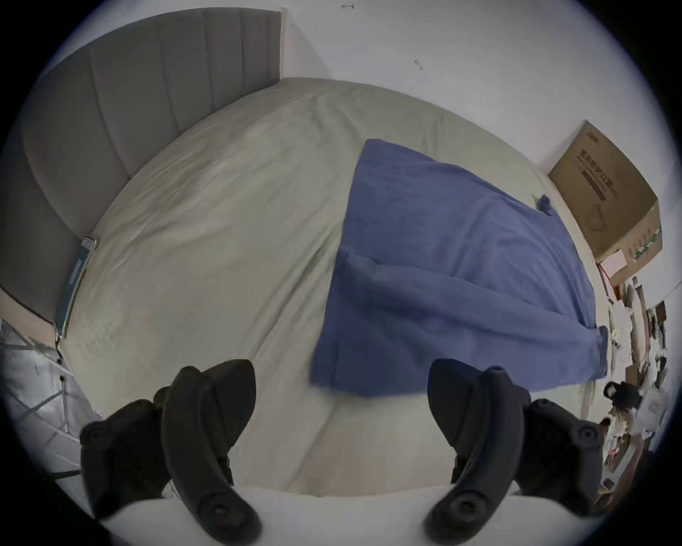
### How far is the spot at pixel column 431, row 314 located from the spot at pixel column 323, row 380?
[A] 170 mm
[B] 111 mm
B

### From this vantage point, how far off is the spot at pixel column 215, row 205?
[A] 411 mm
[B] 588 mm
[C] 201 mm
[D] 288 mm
C

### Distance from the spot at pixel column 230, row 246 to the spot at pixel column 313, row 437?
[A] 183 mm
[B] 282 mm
A

